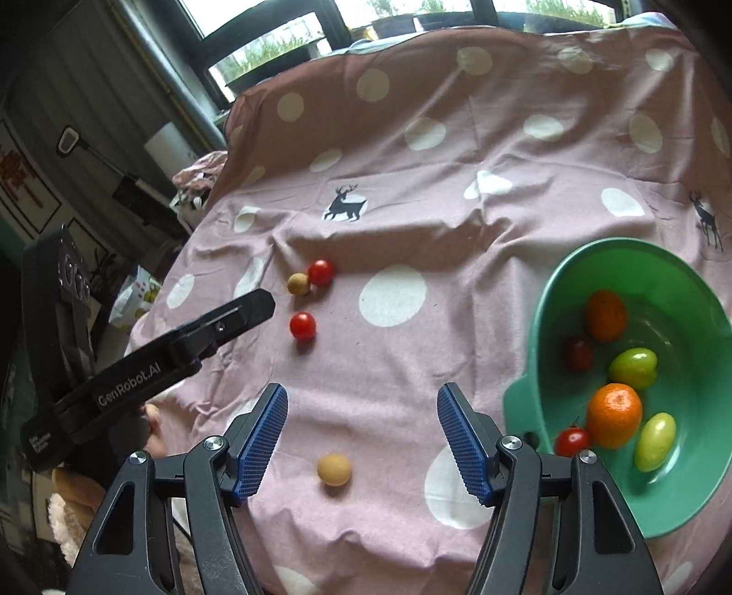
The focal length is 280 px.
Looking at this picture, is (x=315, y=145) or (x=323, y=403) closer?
(x=323, y=403)

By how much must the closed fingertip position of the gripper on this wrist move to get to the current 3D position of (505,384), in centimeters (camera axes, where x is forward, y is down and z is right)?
(4.4, 1.2, 9.6)

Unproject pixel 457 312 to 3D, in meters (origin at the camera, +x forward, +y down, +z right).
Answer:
(0.238, -0.002, 0.081)

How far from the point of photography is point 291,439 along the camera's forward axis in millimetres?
234

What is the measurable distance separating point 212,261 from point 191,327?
389 mm

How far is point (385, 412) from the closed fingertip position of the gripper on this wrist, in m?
0.103

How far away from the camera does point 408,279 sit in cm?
28.6

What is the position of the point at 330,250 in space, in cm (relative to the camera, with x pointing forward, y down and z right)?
(31.8, -7.4, -4.0)

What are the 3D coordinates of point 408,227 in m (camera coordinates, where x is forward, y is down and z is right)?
(0.281, -0.090, 0.045)

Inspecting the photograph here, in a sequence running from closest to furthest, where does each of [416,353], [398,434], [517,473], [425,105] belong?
[517,473] → [398,434] → [416,353] → [425,105]

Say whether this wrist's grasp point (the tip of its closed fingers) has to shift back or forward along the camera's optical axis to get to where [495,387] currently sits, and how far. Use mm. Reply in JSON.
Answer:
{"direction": "forward", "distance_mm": 52}

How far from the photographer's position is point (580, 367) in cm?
16.9

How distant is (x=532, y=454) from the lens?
67 mm

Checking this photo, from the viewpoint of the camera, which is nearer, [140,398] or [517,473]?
[517,473]

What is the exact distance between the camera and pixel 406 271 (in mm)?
292

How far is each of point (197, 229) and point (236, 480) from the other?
1.990ft

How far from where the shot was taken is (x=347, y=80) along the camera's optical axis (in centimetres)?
41.1

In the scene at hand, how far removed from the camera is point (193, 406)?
250 mm

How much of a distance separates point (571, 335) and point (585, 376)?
37 millimetres

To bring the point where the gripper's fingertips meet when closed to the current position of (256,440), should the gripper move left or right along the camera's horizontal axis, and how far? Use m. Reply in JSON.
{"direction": "left", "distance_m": 0.037}

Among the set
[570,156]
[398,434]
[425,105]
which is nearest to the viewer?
[398,434]

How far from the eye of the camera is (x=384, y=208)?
0.354 m

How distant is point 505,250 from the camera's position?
0.723 feet

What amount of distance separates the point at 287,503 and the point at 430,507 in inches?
4.21

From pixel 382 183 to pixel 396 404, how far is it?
1.033 ft

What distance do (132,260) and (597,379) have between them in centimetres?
264.3

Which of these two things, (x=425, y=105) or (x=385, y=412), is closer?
(x=385, y=412)
